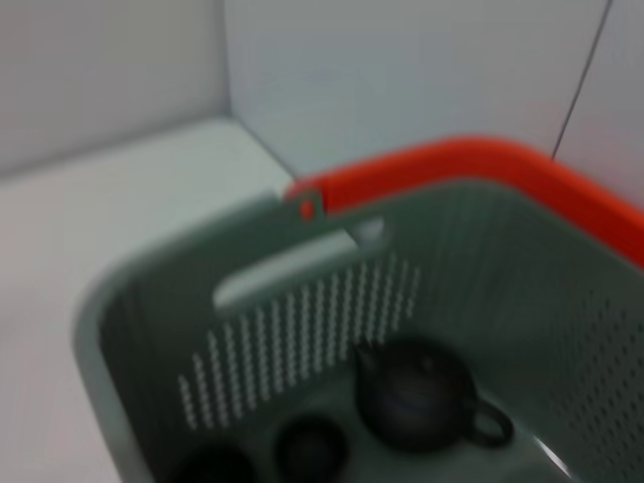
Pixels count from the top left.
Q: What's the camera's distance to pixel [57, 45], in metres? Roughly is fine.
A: Pixel [57, 45] sits about 0.54 m away.
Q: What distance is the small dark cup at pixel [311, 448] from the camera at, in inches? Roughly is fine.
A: 15 in, roughly.
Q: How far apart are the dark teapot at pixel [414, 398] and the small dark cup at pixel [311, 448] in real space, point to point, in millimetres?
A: It's about 71 mm.
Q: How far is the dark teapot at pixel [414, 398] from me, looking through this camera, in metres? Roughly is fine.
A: Close to 0.37 m.
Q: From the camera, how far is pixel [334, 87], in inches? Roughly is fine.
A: Depth: 20 in.
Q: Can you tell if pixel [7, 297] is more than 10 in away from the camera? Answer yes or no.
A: yes
